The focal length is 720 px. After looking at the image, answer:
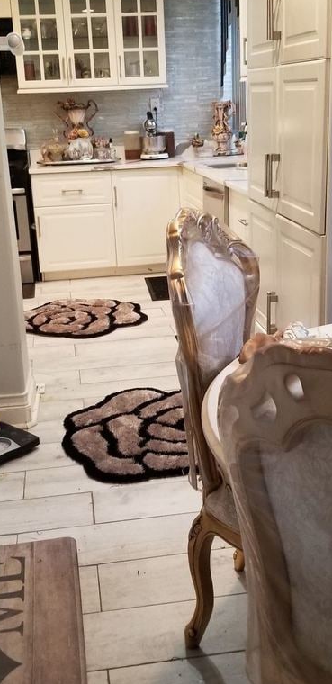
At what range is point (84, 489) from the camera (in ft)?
8.37

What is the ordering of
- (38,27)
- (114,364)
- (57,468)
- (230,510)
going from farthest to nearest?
1. (38,27)
2. (114,364)
3. (57,468)
4. (230,510)

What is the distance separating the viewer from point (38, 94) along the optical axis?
5411 mm

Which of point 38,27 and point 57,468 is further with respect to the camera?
point 38,27

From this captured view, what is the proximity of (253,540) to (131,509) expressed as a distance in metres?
1.52

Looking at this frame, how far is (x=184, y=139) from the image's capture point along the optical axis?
225 inches

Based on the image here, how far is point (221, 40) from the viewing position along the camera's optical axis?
5.42 meters

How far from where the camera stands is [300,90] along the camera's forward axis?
2618 mm

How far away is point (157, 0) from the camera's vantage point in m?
5.05

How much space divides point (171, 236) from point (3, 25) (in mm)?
4121

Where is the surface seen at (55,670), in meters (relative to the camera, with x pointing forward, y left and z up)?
(1.75, 0.26, -0.77)

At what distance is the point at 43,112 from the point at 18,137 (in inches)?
15.5

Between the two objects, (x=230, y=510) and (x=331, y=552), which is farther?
(x=230, y=510)

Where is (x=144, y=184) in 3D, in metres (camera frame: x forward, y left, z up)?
(5.14, 0.16, 1.14)

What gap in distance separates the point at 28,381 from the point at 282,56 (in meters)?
1.70

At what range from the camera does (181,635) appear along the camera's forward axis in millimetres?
1861

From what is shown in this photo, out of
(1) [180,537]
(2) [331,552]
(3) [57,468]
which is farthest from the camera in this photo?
(3) [57,468]

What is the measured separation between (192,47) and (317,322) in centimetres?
360

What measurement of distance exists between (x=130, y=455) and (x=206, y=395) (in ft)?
4.22

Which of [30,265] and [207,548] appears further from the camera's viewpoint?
[30,265]

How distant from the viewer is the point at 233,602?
197 cm

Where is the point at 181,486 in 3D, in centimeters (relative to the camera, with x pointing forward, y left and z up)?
(255, -5, -50)

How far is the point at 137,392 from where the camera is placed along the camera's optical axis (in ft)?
10.7
